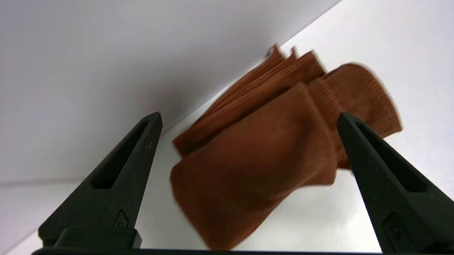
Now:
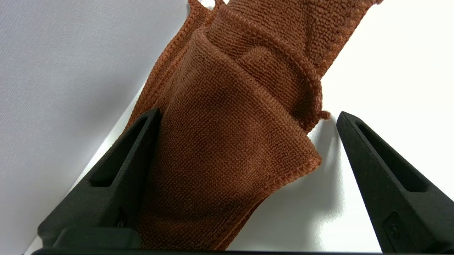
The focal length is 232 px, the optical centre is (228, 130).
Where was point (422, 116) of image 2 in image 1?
hidden
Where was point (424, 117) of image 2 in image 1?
hidden
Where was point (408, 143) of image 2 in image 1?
hidden
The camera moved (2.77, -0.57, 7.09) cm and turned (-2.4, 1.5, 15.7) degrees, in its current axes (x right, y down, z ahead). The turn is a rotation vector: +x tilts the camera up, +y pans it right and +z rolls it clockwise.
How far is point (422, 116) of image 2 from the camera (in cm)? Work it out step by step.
Match in image 1: hidden, so can't triangulate
Estimated depth ~ 14.0 cm
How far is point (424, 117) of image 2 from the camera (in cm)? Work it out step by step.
Match in image 1: hidden, so can't triangulate
Estimated depth ~ 14.0 cm
